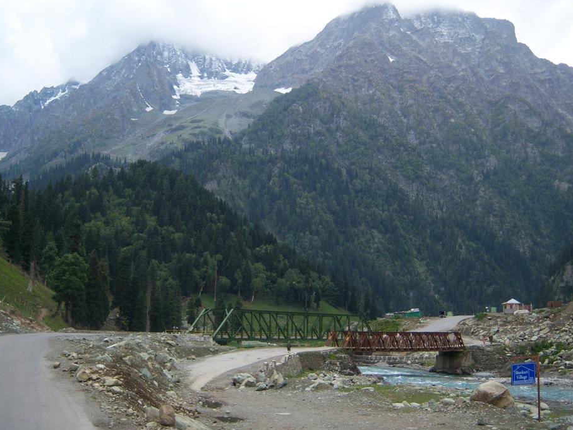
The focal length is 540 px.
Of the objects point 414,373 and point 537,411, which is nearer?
point 537,411

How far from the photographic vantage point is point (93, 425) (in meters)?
16.9

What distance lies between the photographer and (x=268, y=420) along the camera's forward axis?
79.4ft

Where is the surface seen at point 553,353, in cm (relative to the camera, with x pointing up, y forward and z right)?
(-1767, 7019, 3410)

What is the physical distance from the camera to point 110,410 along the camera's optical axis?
18.9m

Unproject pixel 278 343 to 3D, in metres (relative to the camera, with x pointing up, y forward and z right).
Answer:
(-18.73, 79.17, -1.20)

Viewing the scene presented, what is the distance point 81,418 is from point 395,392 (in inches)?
1028

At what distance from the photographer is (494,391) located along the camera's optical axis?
3127 cm

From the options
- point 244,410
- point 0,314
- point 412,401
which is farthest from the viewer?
point 0,314

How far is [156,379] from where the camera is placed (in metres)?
30.2

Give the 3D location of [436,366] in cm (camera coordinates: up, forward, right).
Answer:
(-2041, 7373, 2018)

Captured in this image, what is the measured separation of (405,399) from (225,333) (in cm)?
4173

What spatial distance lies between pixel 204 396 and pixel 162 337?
90.4ft

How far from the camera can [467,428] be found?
80.8 feet

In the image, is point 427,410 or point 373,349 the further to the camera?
point 373,349

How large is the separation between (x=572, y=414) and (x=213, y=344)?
38.7 meters

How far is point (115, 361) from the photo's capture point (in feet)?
92.7

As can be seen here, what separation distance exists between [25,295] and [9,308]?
1494cm

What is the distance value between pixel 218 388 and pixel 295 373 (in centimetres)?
1737

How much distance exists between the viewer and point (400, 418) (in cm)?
2658

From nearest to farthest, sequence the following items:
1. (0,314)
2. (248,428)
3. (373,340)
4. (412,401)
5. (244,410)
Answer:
1. (248,428)
2. (244,410)
3. (412,401)
4. (0,314)
5. (373,340)

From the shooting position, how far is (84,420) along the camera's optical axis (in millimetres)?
17391

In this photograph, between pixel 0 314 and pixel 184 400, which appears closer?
pixel 184 400
